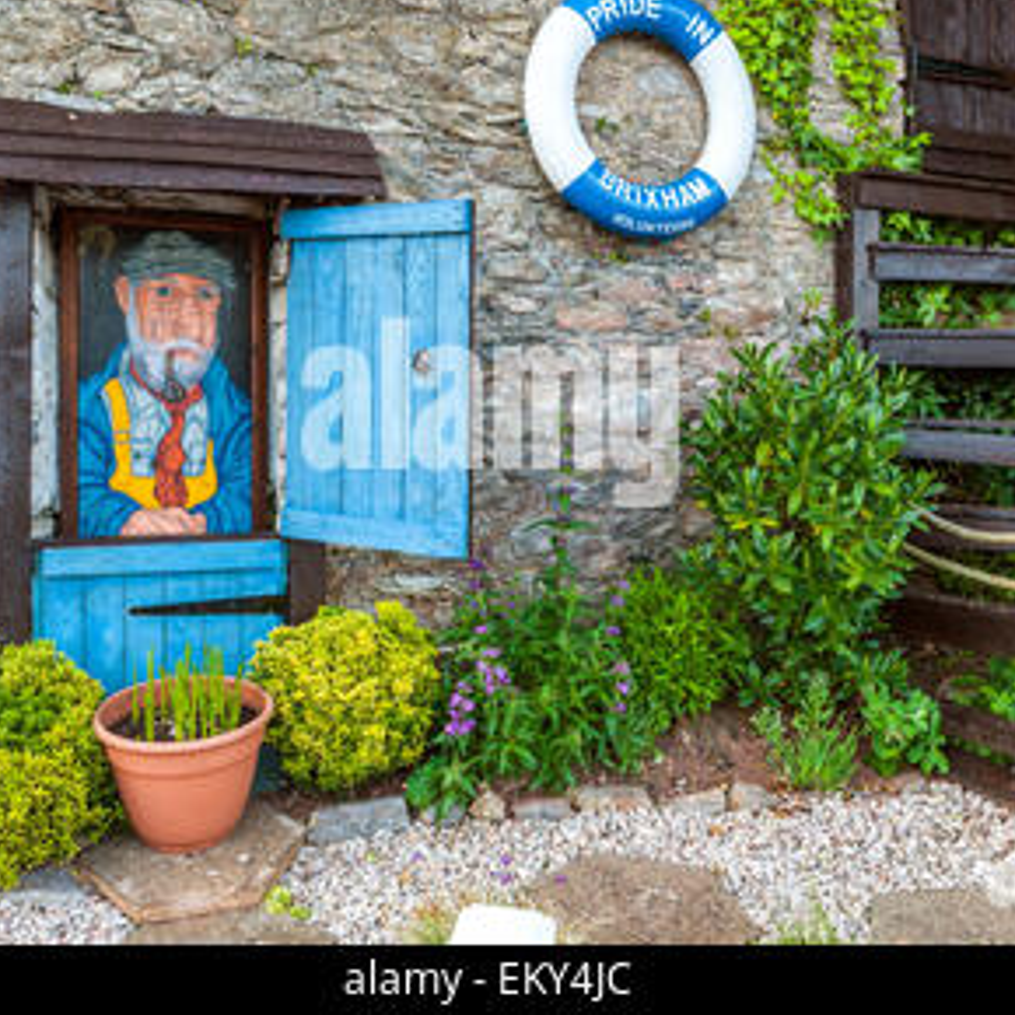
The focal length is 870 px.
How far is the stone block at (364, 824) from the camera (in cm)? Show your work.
Opposite edges: (306, 829), (408, 812)
Physical span ≈ 34.5 cm
Span in the image = √((408 - 306)² + (829 - 812)²) = 103 px
Depth = focal length · physical span / span in the image = 870 · 34.5 / 103 = 291.4 cm
